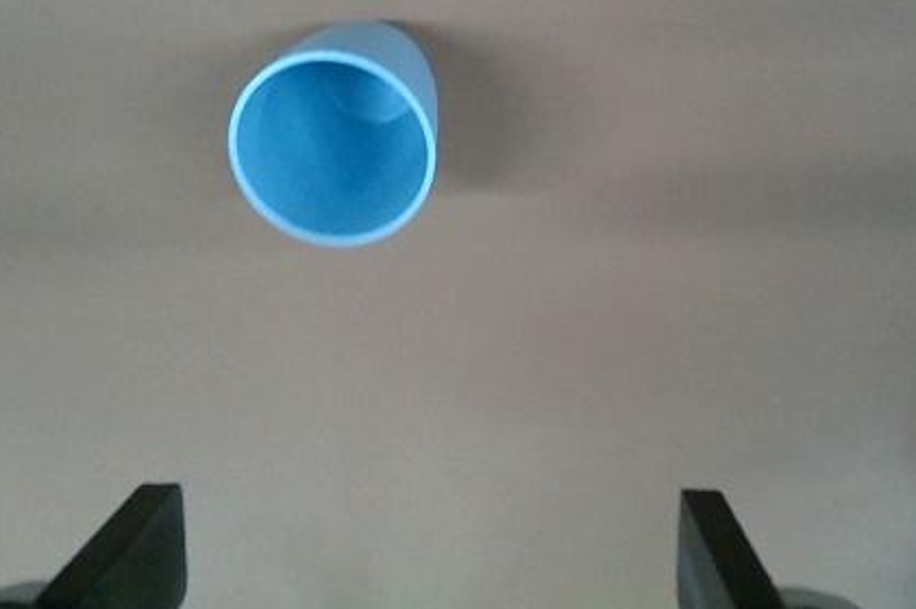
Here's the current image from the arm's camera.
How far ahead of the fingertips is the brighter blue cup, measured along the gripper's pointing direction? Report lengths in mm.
256 mm.
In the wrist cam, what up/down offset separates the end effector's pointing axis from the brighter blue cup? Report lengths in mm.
Up: 67 mm.
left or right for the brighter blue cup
Left.
